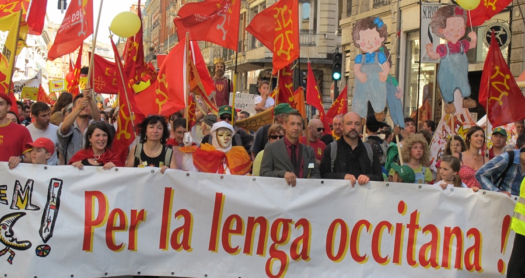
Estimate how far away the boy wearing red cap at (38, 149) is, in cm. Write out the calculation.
Opposite edges: (25, 145), (54, 145)
Physical span ≈ 26.7 cm
Span in the image = 54 − 25 = 29 px
Focal length ≈ 700 px
Distance from the camera = focal length × physical span ÷ span in the image = 700 × 26.7 ÷ 29 = 644.5 cm
